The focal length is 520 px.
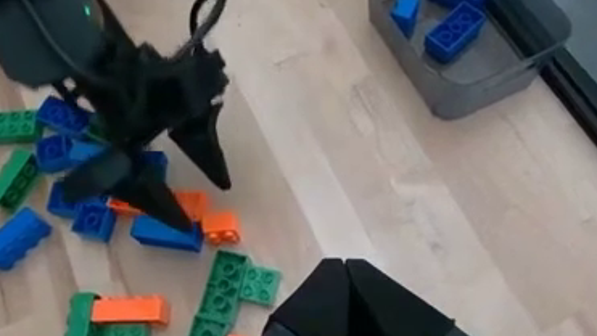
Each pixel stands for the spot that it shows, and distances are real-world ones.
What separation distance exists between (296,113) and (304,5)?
0.490 ft

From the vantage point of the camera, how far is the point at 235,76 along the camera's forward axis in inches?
23.72

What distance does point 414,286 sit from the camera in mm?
487

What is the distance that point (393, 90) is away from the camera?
0.578 metres

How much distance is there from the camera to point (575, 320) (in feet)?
1.517

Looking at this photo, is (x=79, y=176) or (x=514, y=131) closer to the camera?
(x=79, y=176)

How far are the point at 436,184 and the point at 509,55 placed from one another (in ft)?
0.575

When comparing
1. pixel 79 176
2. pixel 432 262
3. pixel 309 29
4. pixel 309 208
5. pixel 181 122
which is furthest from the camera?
pixel 309 29

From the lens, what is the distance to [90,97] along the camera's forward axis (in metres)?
0.393

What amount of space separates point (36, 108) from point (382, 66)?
400mm

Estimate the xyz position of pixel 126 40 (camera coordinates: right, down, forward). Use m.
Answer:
(-0.133, -0.098, 0.407)

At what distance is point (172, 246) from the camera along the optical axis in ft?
1.691

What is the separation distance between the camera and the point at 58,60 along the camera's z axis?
12.56 inches

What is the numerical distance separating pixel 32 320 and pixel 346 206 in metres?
0.327

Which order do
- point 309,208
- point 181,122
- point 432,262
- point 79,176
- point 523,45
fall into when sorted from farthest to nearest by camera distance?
1. point 523,45
2. point 309,208
3. point 432,262
4. point 181,122
5. point 79,176

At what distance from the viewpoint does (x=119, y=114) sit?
400 mm

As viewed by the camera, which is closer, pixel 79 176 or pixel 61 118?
pixel 79 176

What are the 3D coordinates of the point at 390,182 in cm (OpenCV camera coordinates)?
(9.3, 1.5, 53.3)

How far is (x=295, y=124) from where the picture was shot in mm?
570

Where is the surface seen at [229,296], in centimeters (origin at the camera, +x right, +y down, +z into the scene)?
(-6.5, 12.0, 48.5)

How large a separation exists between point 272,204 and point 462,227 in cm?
18.9

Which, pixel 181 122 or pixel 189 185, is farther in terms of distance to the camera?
pixel 189 185

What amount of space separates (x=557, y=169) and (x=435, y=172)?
12.2 cm
